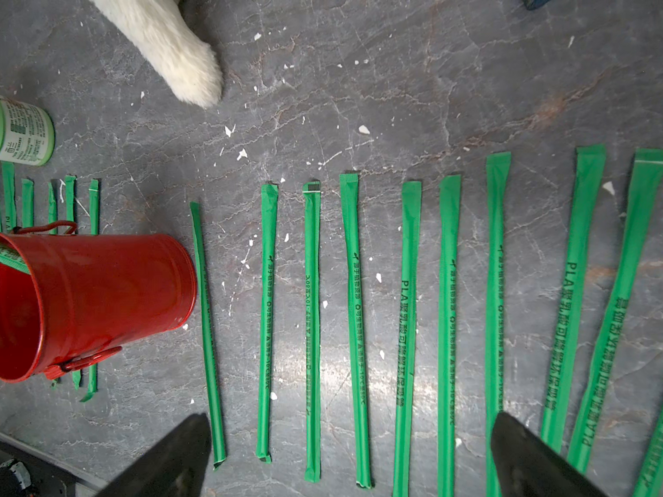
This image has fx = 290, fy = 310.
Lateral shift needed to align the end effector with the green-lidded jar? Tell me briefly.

Something like 35.6 centimetres to the left.

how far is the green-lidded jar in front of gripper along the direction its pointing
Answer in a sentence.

The green-lidded jar is 25.7 centimetres ahead.

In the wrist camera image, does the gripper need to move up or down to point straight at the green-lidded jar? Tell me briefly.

Needs to go up.

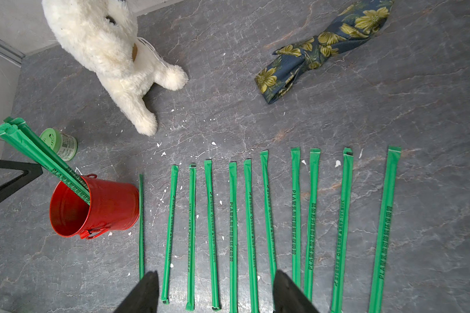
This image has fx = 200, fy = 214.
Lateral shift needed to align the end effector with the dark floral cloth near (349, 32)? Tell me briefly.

Something like 19.0 centimetres to the right.

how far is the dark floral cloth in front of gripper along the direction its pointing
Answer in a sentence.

The dark floral cloth is 27.9 centimetres ahead.

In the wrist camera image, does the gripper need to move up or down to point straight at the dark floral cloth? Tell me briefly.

Needs to go up.

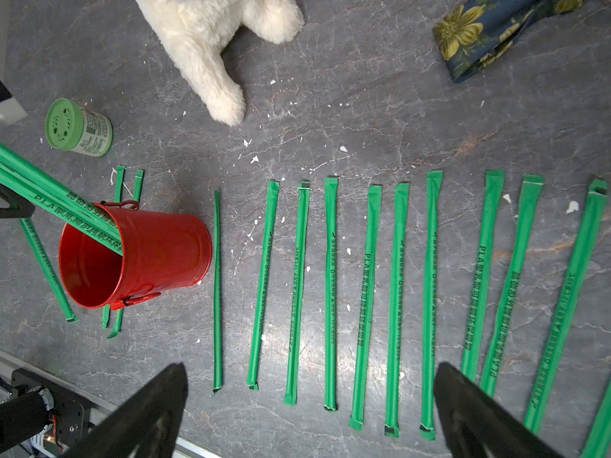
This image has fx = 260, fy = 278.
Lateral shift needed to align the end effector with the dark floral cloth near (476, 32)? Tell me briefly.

Something like 14.0 centimetres to the right.

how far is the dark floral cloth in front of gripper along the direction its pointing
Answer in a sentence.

The dark floral cloth is 21.1 centimetres ahead.

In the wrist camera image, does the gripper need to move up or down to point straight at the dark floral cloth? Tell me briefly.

Needs to go up.

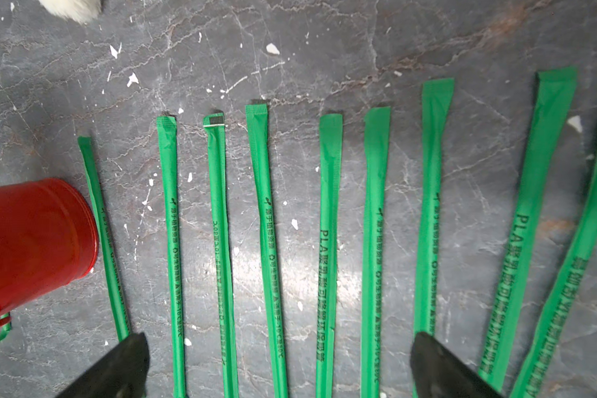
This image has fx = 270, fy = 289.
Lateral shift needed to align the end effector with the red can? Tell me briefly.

Something like 18.9 centimetres to the left.

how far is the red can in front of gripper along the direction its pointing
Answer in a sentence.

The red can is 8.3 centimetres ahead.

